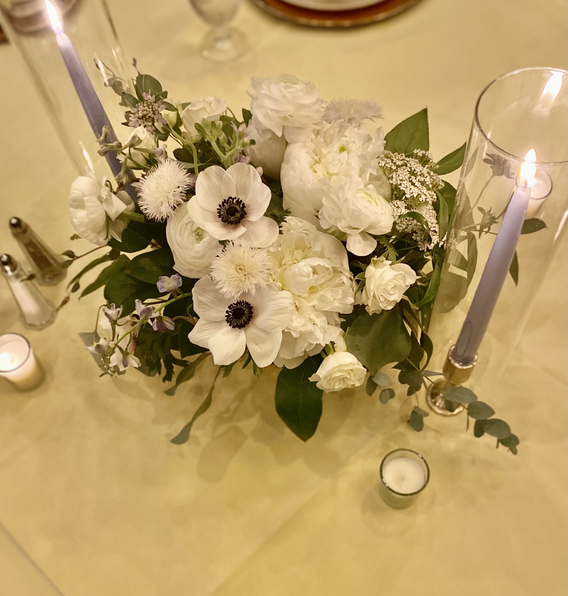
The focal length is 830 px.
The true width of the white floral centerpiece at pixel <268, 244> is 316 mm.
In this image, the depth of the silver pepper shaker at pixel <38, 254> is roughly 1007 mm.
The physical width of the glass votive candle holder at pixel <402, 477> comes out to 48 mm.
Measured across, the white anemone flower at pixel <240, 322> comes to 70 mm.
Of the pair the white anemone flower at pixel <240, 322> and the glass votive candle holder at pixel <402, 477>, the one farther out is the glass votive candle holder.
